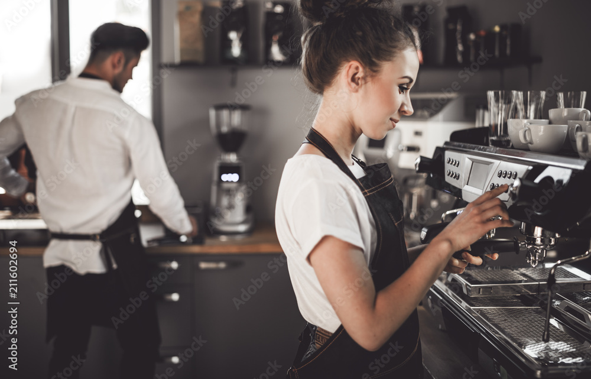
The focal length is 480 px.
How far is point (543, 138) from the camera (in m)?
0.925
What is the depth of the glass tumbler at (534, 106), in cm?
113.0
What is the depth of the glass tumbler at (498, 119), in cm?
115.3
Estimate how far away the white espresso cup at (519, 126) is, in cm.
102.9
